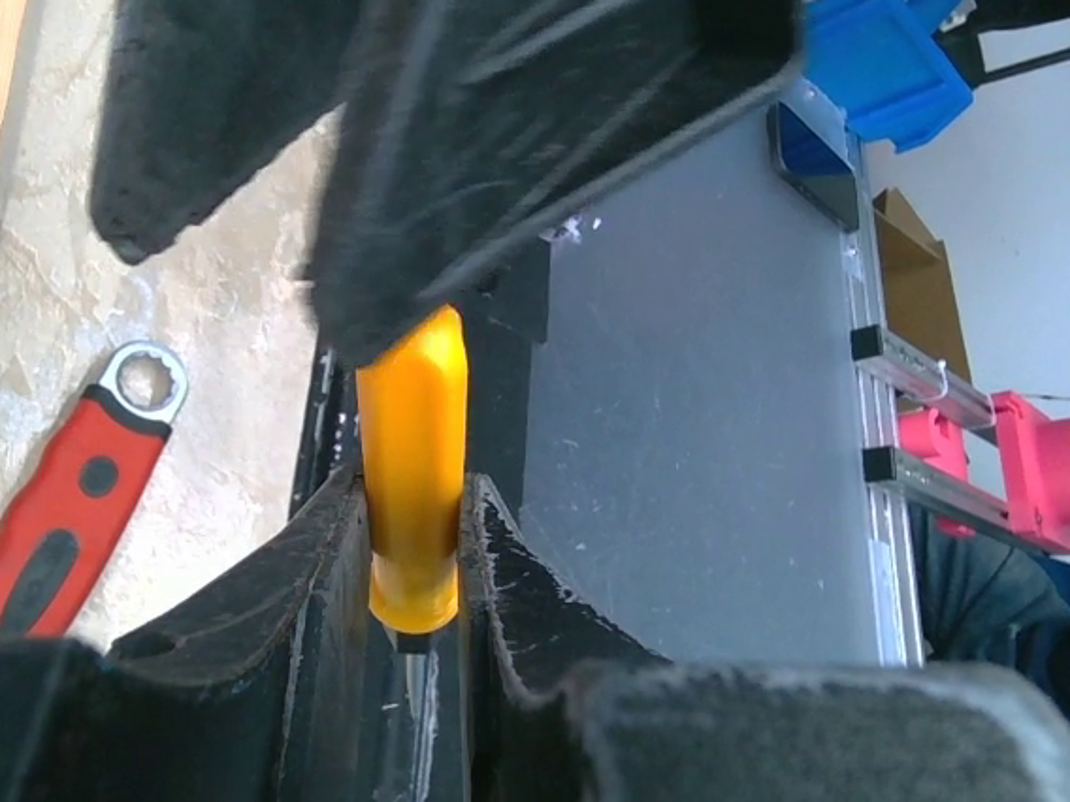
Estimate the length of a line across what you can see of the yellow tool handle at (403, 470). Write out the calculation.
Real span ≈ 1.5 cm
Endpoints: (364, 470), (464, 470)
Apparent span = 464 - 364 = 100 px
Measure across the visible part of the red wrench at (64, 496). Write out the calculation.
Real span ≈ 3.4 cm
Endpoints: (31, 478), (125, 529)
Apparent span = √((125 - 31)² + (529 - 478)²) = 107 px
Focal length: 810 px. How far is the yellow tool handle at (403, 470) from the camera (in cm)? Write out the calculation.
Distance = focal length × real span / apparent span = 810 × 1.5 / 100 = 12.2 cm
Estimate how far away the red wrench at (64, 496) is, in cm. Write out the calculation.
Distance = focal length × real span / apparent span = 810 × 3.4 / 107 = 25.7 cm
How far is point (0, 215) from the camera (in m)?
0.288
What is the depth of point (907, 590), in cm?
66.4
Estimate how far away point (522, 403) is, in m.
0.436
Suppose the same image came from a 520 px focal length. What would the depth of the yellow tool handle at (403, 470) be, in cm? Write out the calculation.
Distance = focal length × real span / apparent span = 520 × 1.5 / 100 = 7.8 cm
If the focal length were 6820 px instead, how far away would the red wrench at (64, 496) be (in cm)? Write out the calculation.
Distance = focal length × real span / apparent span = 6820 × 3.4 / 107 = 216.7 cm
